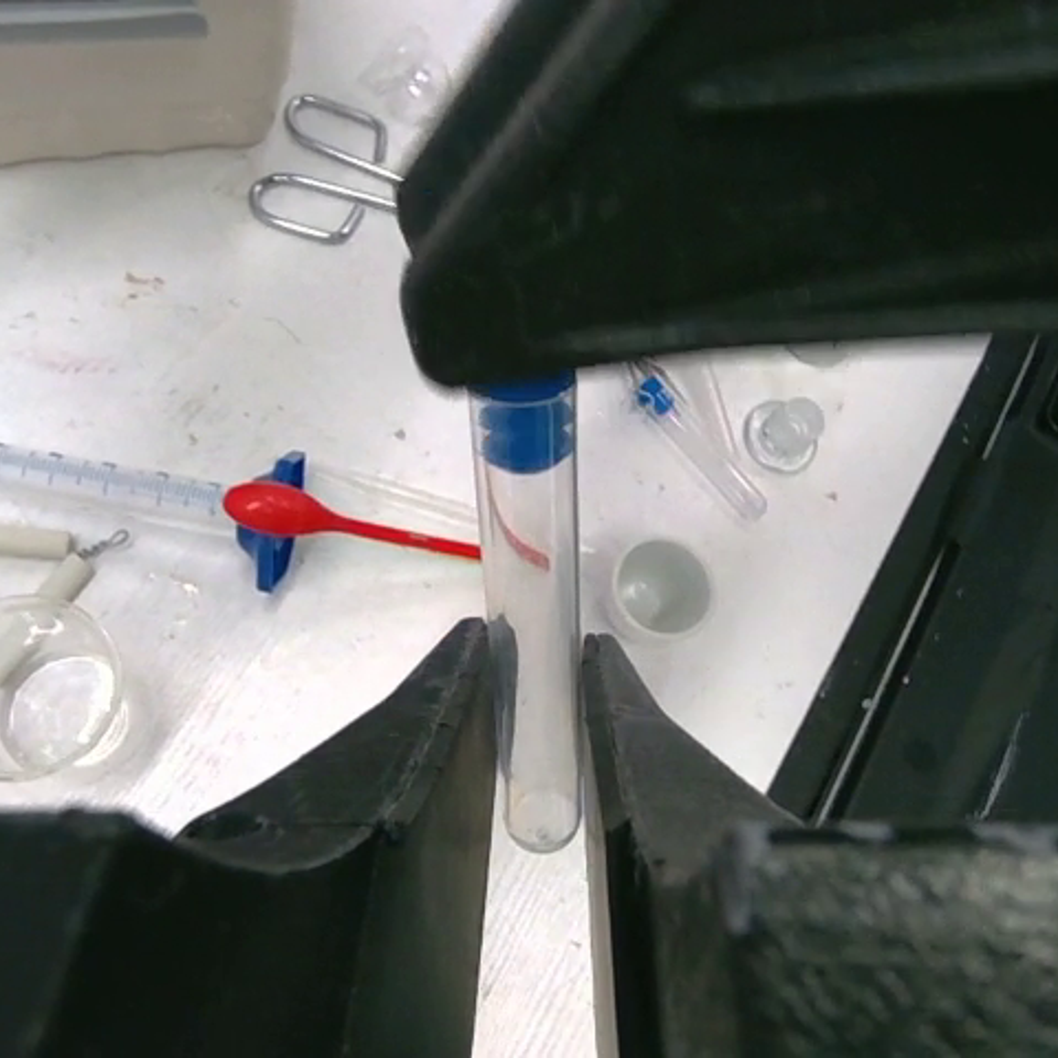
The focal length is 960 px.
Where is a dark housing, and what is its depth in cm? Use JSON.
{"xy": [878, 179], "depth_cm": 8.5}
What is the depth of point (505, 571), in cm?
12.0
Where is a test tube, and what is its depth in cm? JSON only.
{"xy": [532, 640], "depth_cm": 12.6}
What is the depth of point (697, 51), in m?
0.08
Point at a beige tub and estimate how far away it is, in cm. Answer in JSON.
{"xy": [20, 100], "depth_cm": 36.6}
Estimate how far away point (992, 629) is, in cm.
47.5
